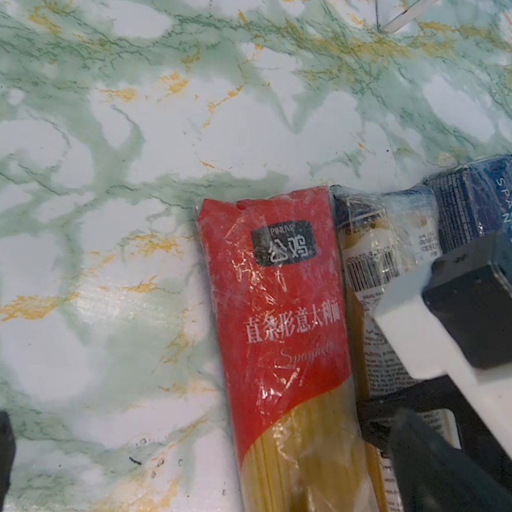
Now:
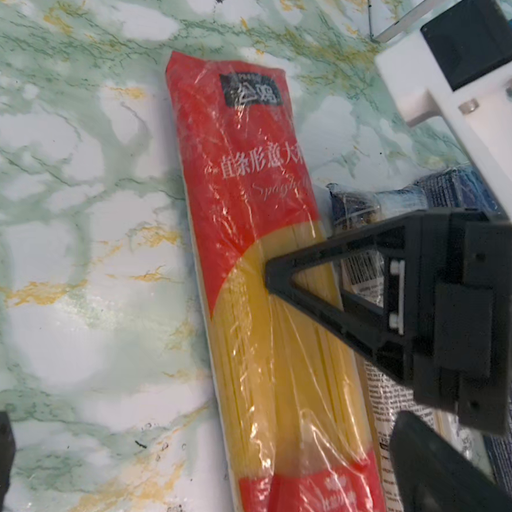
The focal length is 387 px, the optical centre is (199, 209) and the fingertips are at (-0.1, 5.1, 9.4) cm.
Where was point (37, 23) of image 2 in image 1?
[22, 24]
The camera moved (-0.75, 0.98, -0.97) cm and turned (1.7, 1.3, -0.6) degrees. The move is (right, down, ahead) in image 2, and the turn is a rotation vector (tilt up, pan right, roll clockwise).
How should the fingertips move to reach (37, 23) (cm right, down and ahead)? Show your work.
Match in image 1: (22, 24)
Lens distortion: small
Corrected for the turn = (22, 24) rotated by (-1.7, -1.3, 0.6) degrees = (16, 34)
Parallax in x = 16 - 37 = -21 px
Pixels from centre = 16 - 199 = -183 px
Depth = (focal length × move right - pixels from centre × move ahead) / parallax = (387 × (-0.75) - (-183) × (-0.97)) / (-21) = (-290.25 - 177.51) / (-21) = -467.76 / (-21) = 22.3 cm
Right of the camera ≈ -9.4 cm
Down from the camera ≈ -10.0 cm
From the fingertips = (right, down, depth) - fingertips = (-9.4, -10.0, 22.3) - (-0.1, 5.1, 9.4) = (-9.3, -15.1, 12.9) cm
Between the fingers? no
